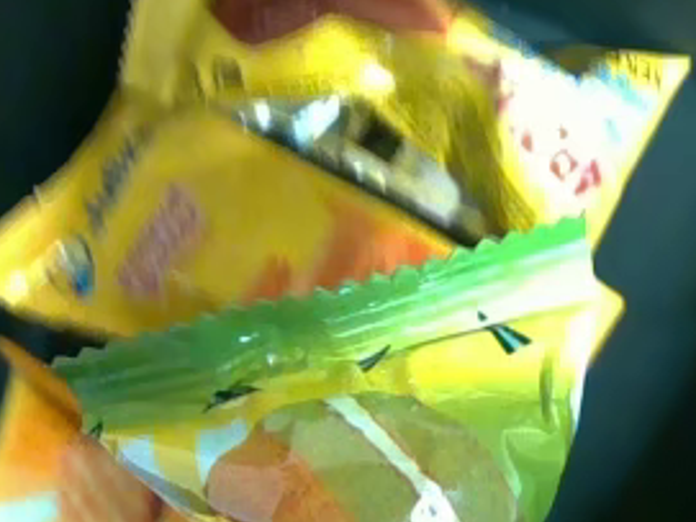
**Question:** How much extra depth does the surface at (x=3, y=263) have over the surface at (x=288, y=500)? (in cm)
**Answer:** 9.7 cm.

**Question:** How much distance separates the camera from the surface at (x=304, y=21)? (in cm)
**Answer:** 15.6 cm.

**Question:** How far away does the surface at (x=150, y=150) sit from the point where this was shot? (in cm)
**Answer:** 17.0 cm.

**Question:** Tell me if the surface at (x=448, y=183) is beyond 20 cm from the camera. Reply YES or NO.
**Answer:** NO.

